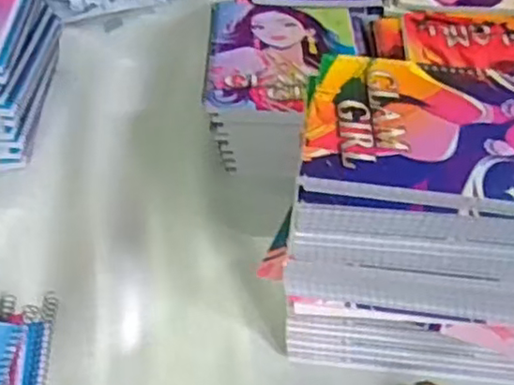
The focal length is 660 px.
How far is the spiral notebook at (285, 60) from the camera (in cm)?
66.1
